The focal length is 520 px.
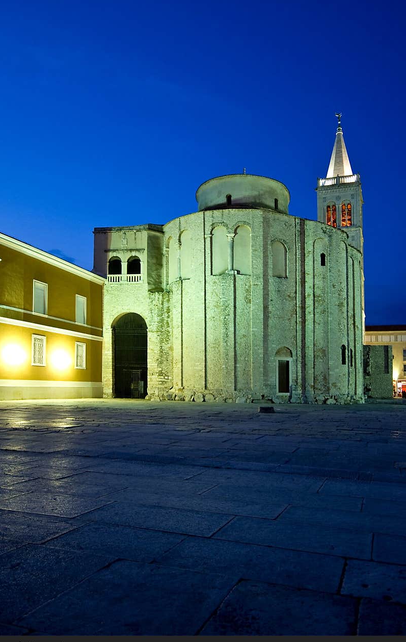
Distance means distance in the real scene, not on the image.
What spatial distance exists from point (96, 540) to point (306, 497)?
7.11 ft

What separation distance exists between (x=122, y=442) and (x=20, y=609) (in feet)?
21.2

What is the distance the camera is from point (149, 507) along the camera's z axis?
4.39 m

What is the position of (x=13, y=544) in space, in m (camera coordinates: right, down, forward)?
(-1.22, 1.44, 3.39)

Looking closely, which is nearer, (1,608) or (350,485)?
(1,608)

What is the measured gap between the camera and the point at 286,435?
1060 cm

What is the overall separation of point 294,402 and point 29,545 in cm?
2908

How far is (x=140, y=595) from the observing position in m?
2.61

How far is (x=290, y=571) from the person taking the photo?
9.65ft

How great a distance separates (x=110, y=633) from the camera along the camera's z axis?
225 centimetres

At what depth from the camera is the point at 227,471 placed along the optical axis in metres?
6.20

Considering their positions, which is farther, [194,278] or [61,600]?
[194,278]

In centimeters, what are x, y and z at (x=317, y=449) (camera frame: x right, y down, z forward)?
(180, 201, 822)

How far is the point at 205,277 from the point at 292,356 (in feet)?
23.7

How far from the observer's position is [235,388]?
3042 centimetres

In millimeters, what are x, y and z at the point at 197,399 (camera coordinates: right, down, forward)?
(-295, 4541, 30616)

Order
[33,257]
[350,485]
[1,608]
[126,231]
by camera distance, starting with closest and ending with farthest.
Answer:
[1,608] < [350,485] < [33,257] < [126,231]

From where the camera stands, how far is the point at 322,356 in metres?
32.8

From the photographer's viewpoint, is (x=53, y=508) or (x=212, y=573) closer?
(x=212, y=573)

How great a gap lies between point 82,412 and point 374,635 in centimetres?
1571

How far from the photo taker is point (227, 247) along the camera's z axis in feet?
103

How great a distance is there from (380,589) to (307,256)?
31.3 meters

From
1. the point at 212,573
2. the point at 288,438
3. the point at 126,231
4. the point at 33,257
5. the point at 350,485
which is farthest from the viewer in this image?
the point at 126,231
